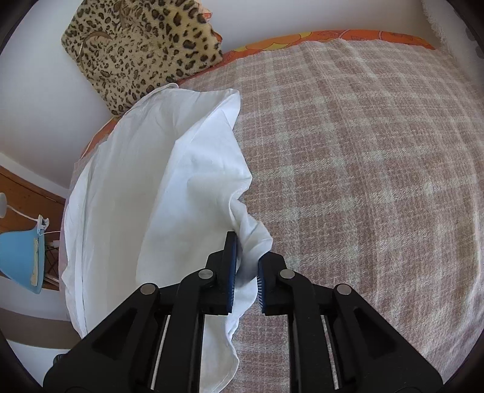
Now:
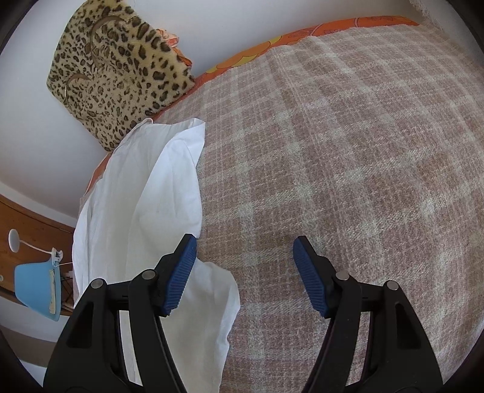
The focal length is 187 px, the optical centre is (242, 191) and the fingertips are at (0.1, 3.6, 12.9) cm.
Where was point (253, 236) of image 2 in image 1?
[294, 194]
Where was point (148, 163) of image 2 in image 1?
[174, 125]
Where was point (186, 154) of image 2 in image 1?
[222, 119]
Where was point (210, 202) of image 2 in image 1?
[250, 163]
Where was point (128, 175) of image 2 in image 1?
[145, 136]
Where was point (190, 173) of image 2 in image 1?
[228, 136]
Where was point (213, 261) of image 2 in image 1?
[252, 216]
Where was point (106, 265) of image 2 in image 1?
[108, 229]
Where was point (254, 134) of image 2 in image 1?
[293, 110]
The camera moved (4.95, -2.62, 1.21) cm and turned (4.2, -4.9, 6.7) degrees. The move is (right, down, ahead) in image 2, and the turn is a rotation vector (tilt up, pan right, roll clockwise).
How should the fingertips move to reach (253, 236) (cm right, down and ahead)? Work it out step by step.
Same point in image 1: (294, 194)
Lens distortion: small
Without the rotation = (294, 194) rotated by (-4.2, 4.9, -6.7) degrees = (313, 201)
Disparity in x = 313 - 253 = 60 px
Pixels from centre = 313 - 242 = 71 px
Depth = (focal length * move right - pixels from centre * move ahead) / disparity = (187 * 4.95 - 71 * 1.21) / 60 = (925.65 - 85.91) / 60 = 839.74 / 60 = 14.0 cm
Right of the camera = (x - centre x) * depth / focal length = (253 - 242) * 14.0 / 187 = 0.8 cm
Down from the camera = (y - centre y) * depth / focal length = (236 - 191) * 14.0 / 187 = 3.4 cm
Offset = (right, down, depth) - fingertips = (0.8, 3.4, 14.0) - (0.1, 3.6, 12.9) = (0.7, -0.2, 1.1) cm
Between the fingers? maybe
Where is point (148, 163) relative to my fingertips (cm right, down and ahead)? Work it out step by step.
Same point in image 1: (174, 125)
Lens distortion: too large to triangulate
Depth ~ 22.8 cm
Right of the camera ~ -12.7 cm
Down from the camera ~ -3.8 cm
Offset = (right, down, depth) - fingertips = (-12.7, -3.8, 22.8) - (0.1, 3.6, 12.9) = (-12.8, -7.4, 9.9) cm
Between the fingers? no
